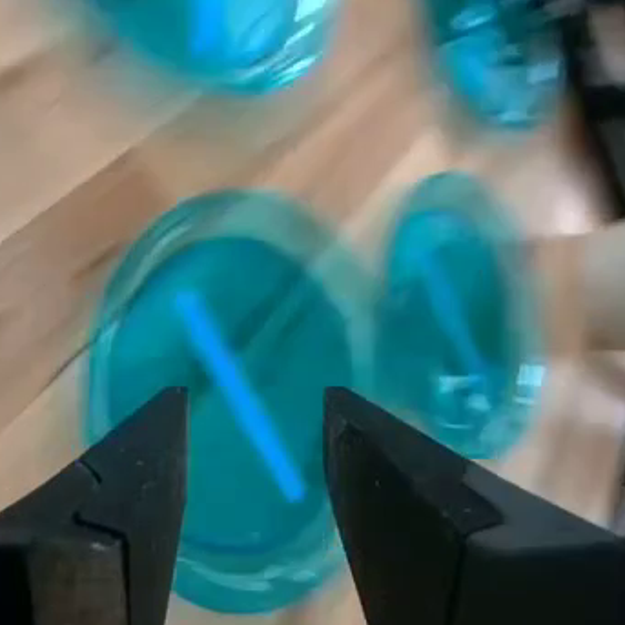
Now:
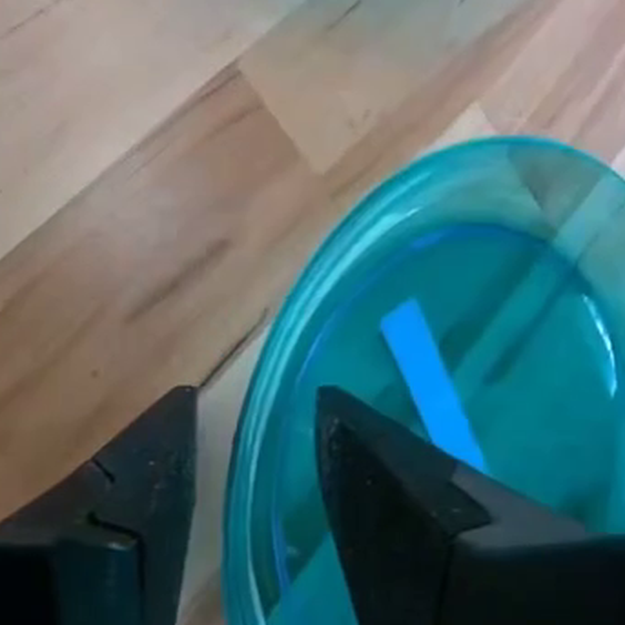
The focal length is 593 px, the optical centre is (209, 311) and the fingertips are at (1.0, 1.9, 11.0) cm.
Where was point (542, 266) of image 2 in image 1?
[305, 280]
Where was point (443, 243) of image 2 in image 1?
[226, 249]
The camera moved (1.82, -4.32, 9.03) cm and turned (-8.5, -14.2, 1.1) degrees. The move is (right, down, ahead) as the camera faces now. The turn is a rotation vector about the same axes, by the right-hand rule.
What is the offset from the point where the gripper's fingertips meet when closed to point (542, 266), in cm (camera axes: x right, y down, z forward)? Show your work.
Match in image 1: (305, 280)
Lens distortion: small
Without the rotation = (305, 280) rotated by (8.5, 14.2, -1.1) degrees = (468, 181)
Disparity in y = 181 - 266 = -85 px
Pixels from centre = 181 - 311 = -130 px
Depth = (focal length * move down - pixels from centre * move ahead) / disparity = (593 * (-4.32) - (-130) * 9.03) / (-85) = (-2561.76 - (-1173.9)) / (-85) = -1387.86 / (-85) = 16.3 cm
Right of the camera = (x - centre x) * depth / focal length = (542 - 209) * 16.3 / 593 = 9.2 cm
Down from the camera = (y - centre y) * depth / focal length = (266 - 311) * 16.3 / 593 = -1.2 cm
Offset = (right, down, depth) - fingertips = (9.2, -1.2, 16.3) - (1.0, 1.9, 11.0) = (8.2, -3.1, 5.3) cm
Would closing now pinch that exact spot? no
